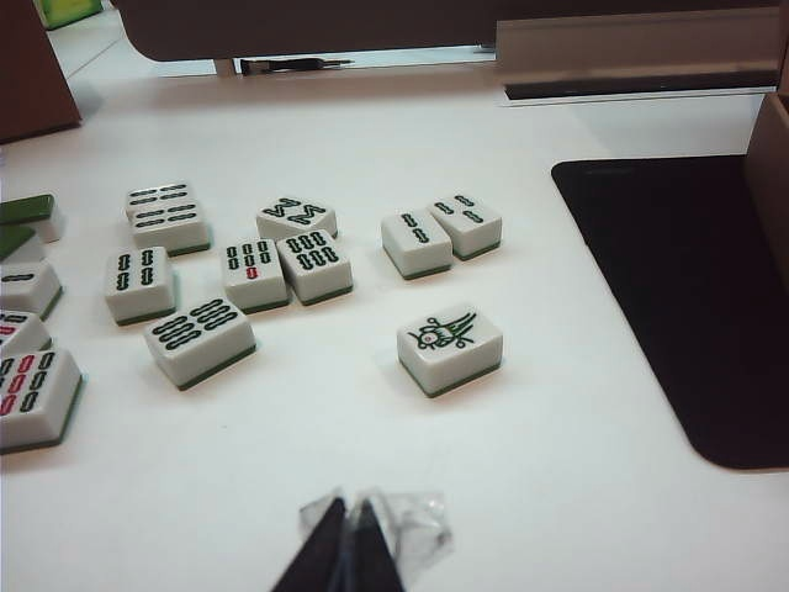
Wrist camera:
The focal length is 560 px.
[request] How wide does the hand have to open to take the bird tile (centimeters)? A rough figure will do.
[reply] 5 cm.
[request] i need the depth for the pen
Use centimeters. A rough figure will do.
[reply] 69 cm.
